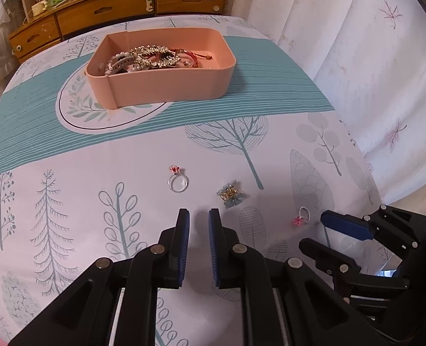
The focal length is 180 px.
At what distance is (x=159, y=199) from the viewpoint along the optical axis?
150mm

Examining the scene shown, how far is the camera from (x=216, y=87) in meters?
0.190

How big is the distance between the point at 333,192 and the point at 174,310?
0.677 ft

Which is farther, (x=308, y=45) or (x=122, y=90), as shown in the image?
(x=308, y=45)

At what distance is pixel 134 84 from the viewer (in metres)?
0.159

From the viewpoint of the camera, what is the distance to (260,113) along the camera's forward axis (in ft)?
0.692

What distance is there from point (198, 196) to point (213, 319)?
0.366 feet

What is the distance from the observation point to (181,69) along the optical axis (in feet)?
0.515

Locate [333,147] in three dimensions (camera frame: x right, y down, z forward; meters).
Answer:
(0.169, -0.033, 0.213)

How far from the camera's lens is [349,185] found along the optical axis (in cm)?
19.3

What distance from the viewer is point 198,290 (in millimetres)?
125

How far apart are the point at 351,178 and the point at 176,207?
0.749ft

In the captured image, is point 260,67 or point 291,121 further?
point 260,67

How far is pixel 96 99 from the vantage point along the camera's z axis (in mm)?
174

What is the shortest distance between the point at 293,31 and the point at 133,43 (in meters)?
0.456

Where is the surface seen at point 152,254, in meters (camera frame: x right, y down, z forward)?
(-0.027, 0.038, 0.075)

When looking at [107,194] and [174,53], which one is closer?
[107,194]
